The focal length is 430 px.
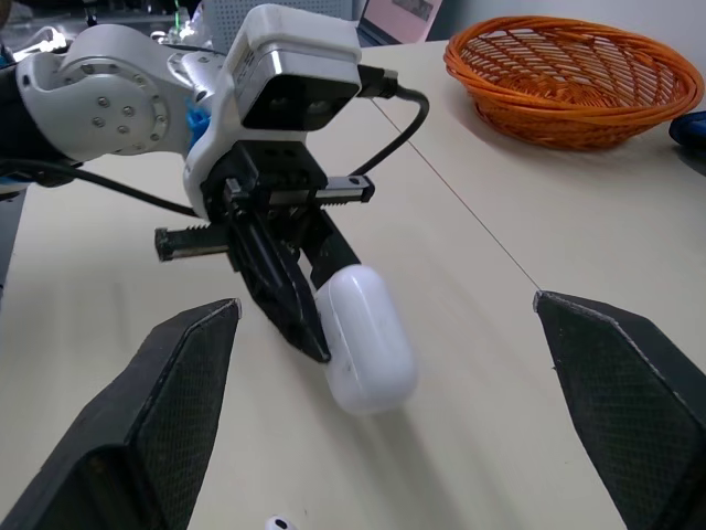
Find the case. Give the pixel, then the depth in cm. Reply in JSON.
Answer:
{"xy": [364, 336], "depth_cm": 15.0}

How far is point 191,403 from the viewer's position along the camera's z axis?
0.073 metres

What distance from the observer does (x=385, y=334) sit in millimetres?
152

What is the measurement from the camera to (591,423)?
0.081m

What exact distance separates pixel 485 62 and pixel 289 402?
1.692ft

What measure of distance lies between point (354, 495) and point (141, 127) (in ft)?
0.742

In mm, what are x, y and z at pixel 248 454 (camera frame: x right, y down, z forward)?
(-60, 104, 241)

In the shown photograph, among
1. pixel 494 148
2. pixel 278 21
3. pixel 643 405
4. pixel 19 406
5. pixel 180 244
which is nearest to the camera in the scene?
pixel 643 405

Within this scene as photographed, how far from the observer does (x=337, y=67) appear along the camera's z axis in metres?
0.158

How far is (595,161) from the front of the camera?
47.0 centimetres

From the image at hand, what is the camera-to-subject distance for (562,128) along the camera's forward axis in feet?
1.443

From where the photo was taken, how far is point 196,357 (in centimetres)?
7.6

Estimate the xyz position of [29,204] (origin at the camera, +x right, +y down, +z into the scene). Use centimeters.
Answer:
(-28.6, -5.5, 37.5)

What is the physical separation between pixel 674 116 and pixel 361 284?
1.409 feet

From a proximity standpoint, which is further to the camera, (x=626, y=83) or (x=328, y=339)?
(x=626, y=83)

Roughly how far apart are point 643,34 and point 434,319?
54.6cm

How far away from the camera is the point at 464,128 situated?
0.506 m

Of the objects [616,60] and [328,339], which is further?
[616,60]
